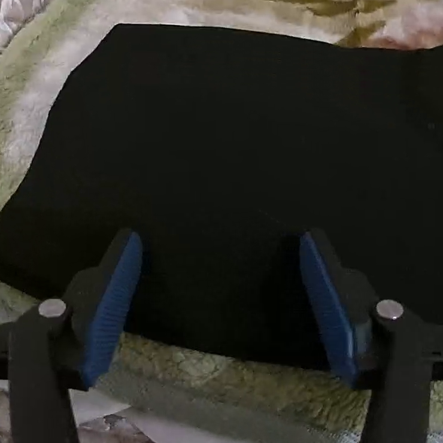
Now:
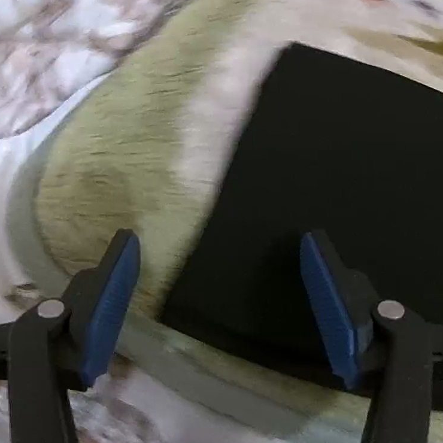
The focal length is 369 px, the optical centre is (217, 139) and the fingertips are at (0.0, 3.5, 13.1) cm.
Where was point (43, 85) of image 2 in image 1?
out of view
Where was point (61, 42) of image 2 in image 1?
out of view
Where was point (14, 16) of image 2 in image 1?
out of view
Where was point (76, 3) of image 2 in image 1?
out of view
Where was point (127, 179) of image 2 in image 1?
out of view
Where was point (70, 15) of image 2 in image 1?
out of view
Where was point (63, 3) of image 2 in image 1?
out of view
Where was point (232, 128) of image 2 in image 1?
[51, 108]
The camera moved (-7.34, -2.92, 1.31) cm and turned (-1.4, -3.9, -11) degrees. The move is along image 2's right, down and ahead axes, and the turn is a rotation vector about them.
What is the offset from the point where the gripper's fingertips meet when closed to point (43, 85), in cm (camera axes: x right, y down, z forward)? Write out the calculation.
Match in image 1: out of view, so can't triangulate
Estimated depth ≈ 17.9 cm
Right of the camera ≈ -9.3 cm
Down from the camera ≈ -2.9 cm
From the fingertips = (right, down, depth) − fingertips = (-9.3, -2.9, 17.9) − (0.0, 3.5, 13.1) = (-9.3, -6.4, 4.8) cm
Would the fingertips close on that exact spot? no
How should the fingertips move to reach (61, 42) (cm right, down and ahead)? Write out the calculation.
Match in image 1: out of view, so can't triangulate
Estimated depth ≈ 18.0 cm
Right of the camera ≈ -8.3 cm
Down from the camera ≈ -5.2 cm
From the fingertips = (right, down, depth) − fingertips = (-8.3, -5.2, 18.0) − (0.0, 3.5, 13.1) = (-8.3, -8.7, 4.9) cm
Would the fingertips close on that exact spot? no
